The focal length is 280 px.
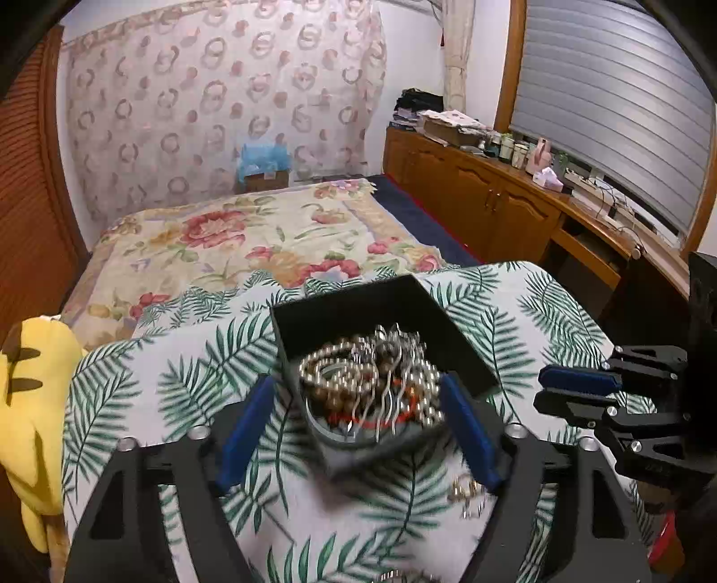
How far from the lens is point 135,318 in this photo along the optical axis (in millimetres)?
560

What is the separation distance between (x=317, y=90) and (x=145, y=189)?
54.00 inches

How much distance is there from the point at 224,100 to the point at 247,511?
2.014 meters

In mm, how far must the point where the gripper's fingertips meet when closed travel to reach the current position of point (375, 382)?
76

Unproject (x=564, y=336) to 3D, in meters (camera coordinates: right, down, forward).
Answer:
(0.271, 0.040, 0.288)

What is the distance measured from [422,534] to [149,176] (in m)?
2.138

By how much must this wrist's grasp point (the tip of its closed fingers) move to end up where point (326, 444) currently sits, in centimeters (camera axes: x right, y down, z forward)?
(-2.3, 6.6, 5.2)

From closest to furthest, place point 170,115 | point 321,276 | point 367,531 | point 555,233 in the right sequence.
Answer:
point 367,531 → point 321,276 → point 555,233 → point 170,115

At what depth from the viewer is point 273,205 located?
108.9 cm

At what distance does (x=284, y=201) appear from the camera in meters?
1.121

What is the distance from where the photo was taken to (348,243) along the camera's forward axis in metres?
0.903

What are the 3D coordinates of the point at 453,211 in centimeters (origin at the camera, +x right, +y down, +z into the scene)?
(58.8, -58.6, 157.3)

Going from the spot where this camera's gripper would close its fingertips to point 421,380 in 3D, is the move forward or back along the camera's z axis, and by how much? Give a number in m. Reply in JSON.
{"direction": "forward", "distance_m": 0.079}

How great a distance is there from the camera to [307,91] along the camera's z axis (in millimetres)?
1457

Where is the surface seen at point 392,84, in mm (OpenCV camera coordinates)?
(263, -1711, 1628)

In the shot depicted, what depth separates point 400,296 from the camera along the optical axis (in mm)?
251

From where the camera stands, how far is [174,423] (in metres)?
0.174

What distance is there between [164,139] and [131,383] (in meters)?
1.865

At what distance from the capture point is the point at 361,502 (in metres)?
0.155

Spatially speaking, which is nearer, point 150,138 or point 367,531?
point 367,531

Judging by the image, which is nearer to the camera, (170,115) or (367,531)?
(367,531)

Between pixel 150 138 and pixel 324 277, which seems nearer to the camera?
pixel 324 277

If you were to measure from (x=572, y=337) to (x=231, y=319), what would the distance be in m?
0.418

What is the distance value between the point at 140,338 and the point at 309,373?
0.197 meters

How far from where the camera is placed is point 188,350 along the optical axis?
22.5cm

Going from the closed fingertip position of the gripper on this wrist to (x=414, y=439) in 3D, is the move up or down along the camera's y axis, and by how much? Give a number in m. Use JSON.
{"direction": "down", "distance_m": 0.043}

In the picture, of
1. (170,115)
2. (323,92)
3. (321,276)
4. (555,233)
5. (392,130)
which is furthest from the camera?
(392,130)
